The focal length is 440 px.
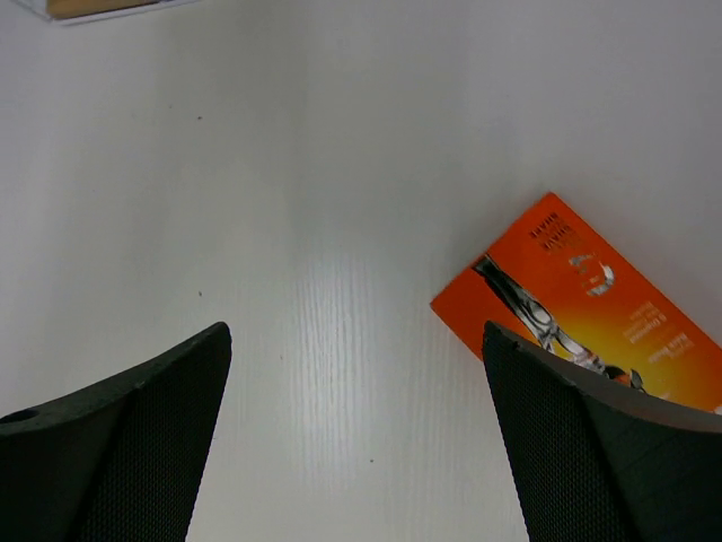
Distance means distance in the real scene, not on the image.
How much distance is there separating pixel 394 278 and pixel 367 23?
179 mm

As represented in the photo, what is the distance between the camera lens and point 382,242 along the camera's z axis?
0.304 m

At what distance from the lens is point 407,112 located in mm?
298

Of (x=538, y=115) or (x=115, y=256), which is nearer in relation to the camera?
(x=538, y=115)

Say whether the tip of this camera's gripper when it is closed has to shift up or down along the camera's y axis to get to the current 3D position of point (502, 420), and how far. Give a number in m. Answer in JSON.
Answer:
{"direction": "down", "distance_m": 0.023}

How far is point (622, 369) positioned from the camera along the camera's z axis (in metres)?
0.245

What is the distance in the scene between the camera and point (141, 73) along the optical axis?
13.94 inches

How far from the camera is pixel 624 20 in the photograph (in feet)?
0.865

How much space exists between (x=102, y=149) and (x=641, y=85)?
0.398 m

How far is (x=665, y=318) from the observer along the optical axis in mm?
238

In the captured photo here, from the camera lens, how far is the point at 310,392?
1.043ft

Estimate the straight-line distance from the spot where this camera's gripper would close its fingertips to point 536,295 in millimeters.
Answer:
151

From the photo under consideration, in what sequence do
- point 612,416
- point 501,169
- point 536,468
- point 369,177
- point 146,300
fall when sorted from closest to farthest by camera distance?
point 612,416 → point 536,468 → point 501,169 → point 369,177 → point 146,300

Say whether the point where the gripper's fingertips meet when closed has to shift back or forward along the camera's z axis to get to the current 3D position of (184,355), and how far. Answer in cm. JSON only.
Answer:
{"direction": "back", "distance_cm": 3.7}

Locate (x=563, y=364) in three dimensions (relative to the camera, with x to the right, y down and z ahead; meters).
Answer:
(0.048, 0.022, 0.103)

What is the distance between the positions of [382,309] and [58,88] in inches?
13.41

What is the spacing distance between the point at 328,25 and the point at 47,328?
0.343 m

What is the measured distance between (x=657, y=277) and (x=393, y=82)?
8.18 inches

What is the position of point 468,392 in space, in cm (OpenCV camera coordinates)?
(7.2, 7.9, 28.9)

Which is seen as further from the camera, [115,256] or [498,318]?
[115,256]

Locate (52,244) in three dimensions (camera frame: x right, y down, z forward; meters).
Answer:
(-0.266, -0.024, 0.379)

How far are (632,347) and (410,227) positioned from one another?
14.9 centimetres

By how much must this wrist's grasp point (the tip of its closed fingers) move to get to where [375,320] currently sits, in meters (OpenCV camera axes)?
(0.013, 0.013, 0.156)

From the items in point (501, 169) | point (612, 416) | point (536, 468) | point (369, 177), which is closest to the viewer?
point (612, 416)

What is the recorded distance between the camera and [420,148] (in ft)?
0.973

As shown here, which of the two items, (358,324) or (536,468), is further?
(358,324)

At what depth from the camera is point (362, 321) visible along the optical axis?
30.8 centimetres
